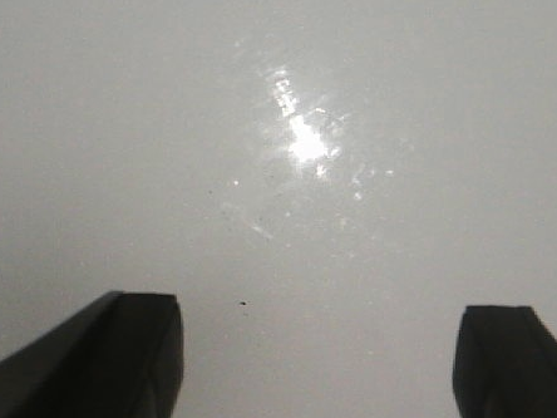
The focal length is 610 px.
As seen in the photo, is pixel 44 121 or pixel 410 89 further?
pixel 44 121

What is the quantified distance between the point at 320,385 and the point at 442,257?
9.4 cm

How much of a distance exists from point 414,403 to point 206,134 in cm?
19.6

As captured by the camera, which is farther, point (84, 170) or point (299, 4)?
point (299, 4)

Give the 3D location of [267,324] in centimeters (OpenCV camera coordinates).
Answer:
(-0.5, 6.1, 32.9)

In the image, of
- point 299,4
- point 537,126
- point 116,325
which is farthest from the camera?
point 299,4

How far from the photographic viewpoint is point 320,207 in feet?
1.150

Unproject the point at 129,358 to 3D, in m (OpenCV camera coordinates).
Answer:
(-0.022, 0.022, 0.095)

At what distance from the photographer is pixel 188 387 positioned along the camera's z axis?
321mm

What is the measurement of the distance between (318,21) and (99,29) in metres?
0.147

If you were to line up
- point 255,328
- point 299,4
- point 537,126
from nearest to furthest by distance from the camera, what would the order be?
point 255,328 → point 537,126 → point 299,4

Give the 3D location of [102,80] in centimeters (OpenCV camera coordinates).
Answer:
(-11.3, -8.3, 40.7)

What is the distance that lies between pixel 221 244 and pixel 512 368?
0.269 meters

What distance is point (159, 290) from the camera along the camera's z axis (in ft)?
1.119

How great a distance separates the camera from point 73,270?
1.168 ft

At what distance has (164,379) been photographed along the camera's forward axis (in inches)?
4.07

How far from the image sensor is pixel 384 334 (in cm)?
31.8

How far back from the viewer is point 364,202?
34.8cm

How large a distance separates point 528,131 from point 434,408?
168mm

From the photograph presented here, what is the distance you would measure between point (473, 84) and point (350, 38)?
85 millimetres

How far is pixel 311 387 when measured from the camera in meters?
0.313

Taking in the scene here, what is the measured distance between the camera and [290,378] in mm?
316
